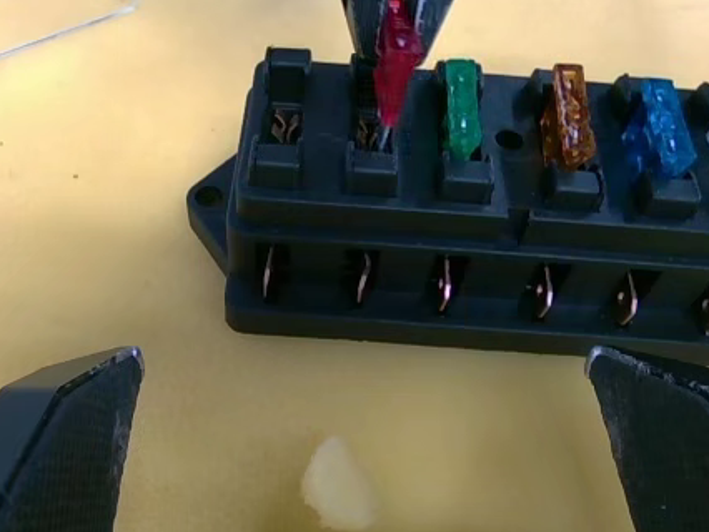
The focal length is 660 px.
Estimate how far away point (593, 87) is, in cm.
12.1
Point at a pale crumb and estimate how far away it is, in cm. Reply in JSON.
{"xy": [338, 482], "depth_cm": 11.1}
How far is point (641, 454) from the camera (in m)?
0.086
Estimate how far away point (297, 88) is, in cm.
11.4
